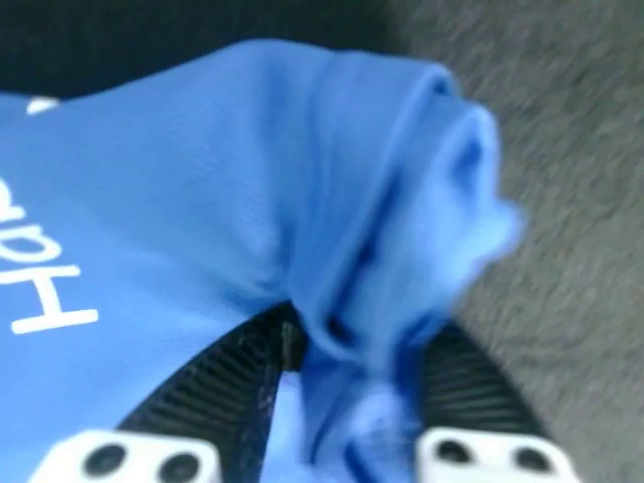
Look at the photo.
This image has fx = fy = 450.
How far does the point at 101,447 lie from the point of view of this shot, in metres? Approximately 0.076 metres
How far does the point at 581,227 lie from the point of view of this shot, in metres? Approximately 0.097 metres
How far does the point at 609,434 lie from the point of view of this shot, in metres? Approximately 0.126 metres
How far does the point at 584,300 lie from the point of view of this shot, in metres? Approximately 0.105 metres
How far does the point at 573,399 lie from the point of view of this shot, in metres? Approximately 0.121 metres
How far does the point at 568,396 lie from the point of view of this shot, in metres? Approximately 0.121 metres
